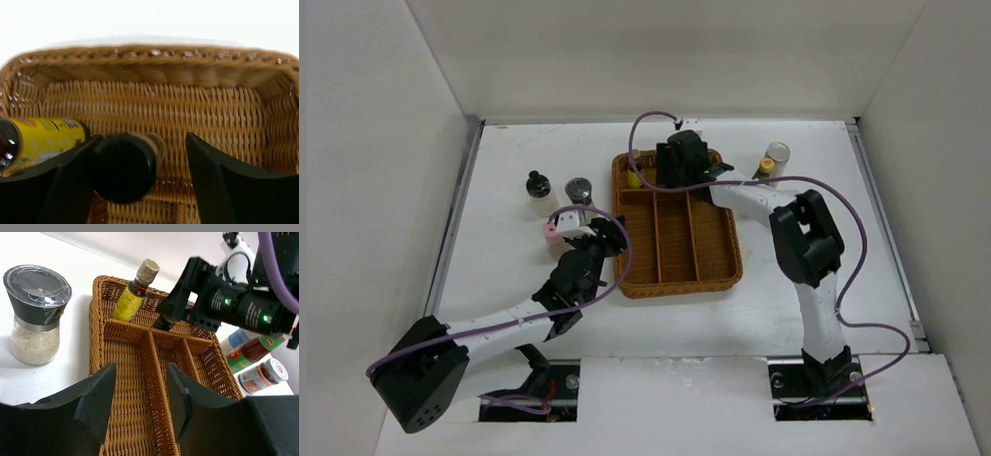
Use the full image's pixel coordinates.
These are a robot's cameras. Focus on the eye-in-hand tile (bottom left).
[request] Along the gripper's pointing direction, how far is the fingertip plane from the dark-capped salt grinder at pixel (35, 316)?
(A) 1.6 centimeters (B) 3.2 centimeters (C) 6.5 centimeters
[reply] C
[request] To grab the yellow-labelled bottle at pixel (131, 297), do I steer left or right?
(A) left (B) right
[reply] A
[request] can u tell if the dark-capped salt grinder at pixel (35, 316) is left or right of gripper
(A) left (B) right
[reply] A
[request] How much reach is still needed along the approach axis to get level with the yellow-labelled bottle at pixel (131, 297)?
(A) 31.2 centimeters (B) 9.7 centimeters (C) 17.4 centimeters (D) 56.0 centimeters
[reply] C
